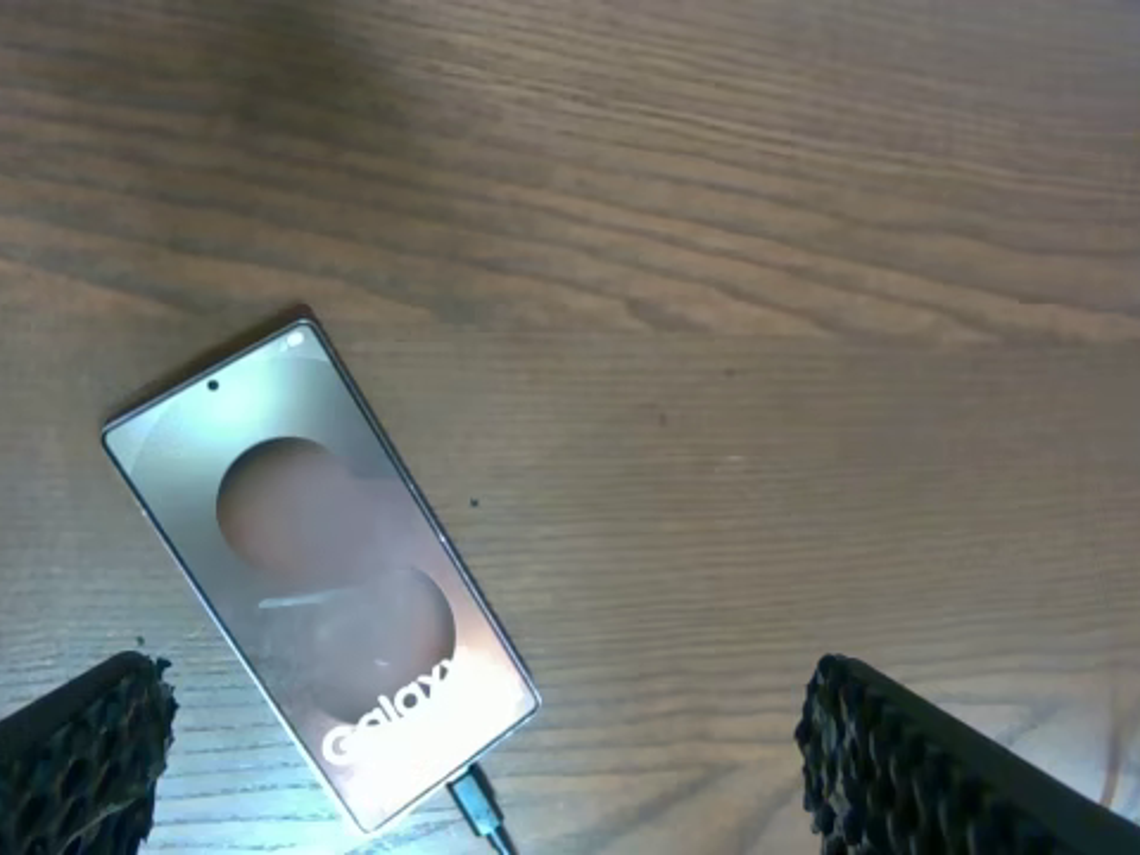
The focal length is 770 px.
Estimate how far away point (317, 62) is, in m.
0.278
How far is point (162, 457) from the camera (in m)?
0.247
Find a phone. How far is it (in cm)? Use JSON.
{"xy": [257, 461], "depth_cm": 25.7}
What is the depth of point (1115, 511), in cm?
40.2
